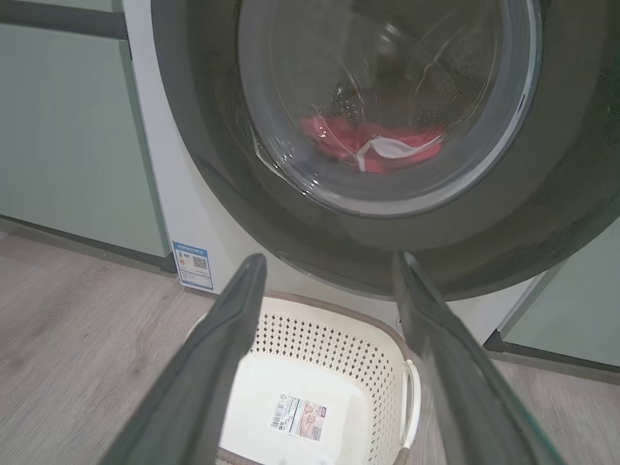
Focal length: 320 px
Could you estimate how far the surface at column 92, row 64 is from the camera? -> 0.466 meters
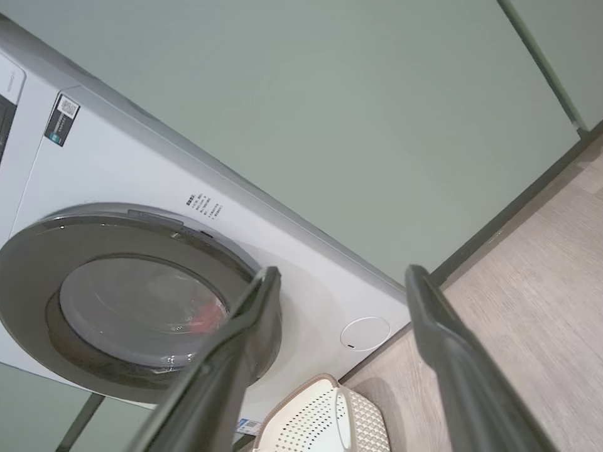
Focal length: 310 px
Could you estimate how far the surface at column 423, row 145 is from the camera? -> 0.502 meters
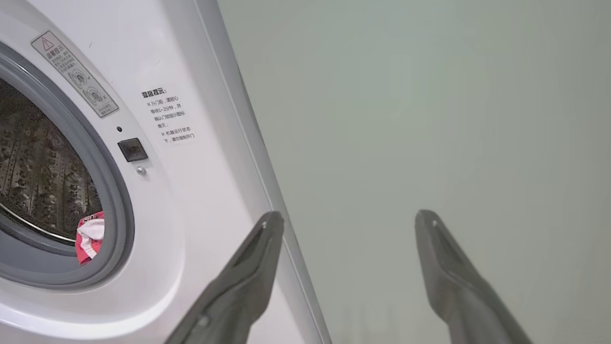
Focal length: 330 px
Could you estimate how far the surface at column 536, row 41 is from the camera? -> 0.251 meters
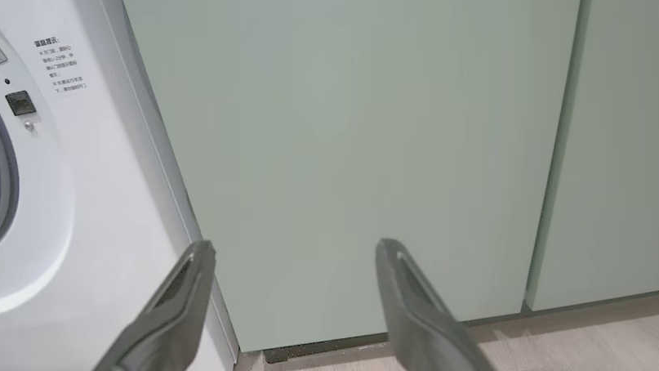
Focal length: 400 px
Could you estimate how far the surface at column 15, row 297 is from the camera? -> 0.487 meters
